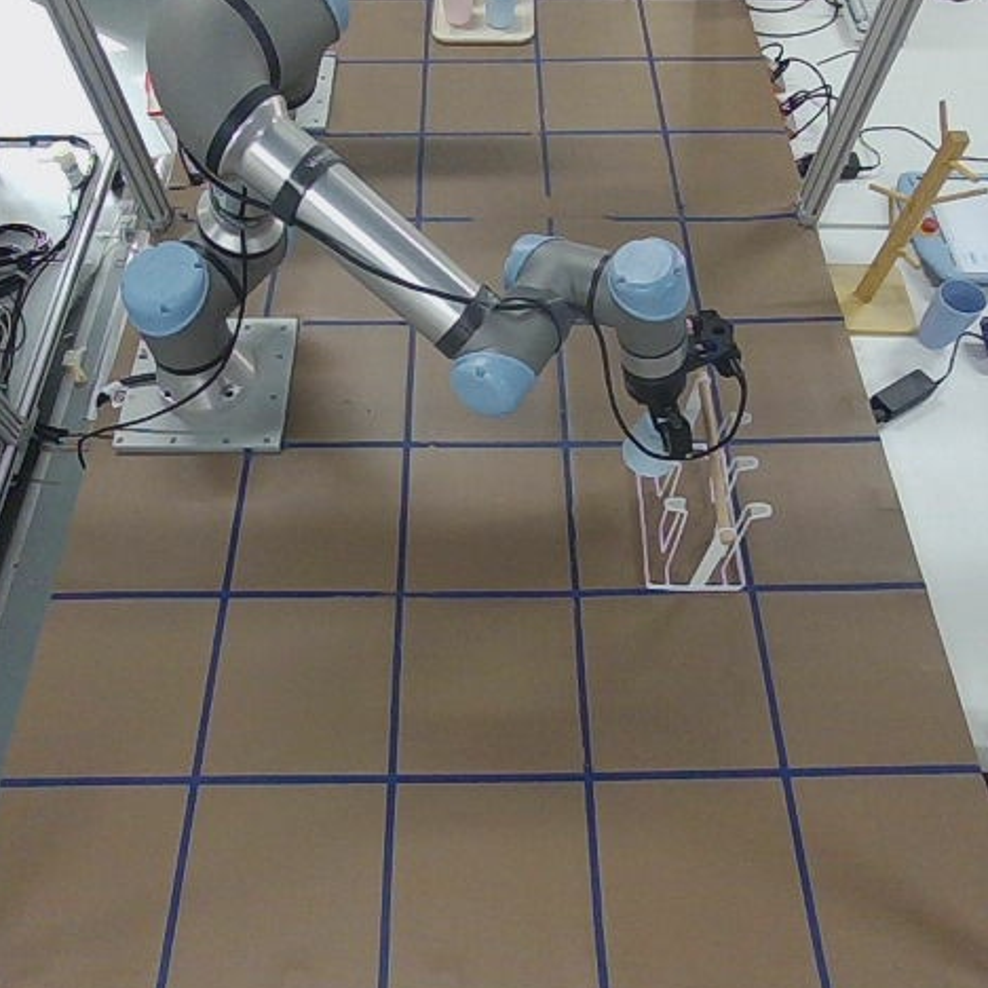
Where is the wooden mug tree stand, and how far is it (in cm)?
(881, 296), 140.0 cm
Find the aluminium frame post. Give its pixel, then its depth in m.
(875, 62), 1.142 m
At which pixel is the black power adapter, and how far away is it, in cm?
(900, 395), 128.3 cm
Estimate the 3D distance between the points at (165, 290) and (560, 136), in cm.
87.7
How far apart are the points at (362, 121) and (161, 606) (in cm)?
104.4
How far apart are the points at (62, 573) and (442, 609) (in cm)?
52.8
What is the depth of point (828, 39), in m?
1.817
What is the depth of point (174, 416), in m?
1.183
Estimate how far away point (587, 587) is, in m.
1.062
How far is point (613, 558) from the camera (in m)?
1.086
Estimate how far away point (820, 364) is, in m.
1.251
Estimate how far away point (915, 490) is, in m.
1.221
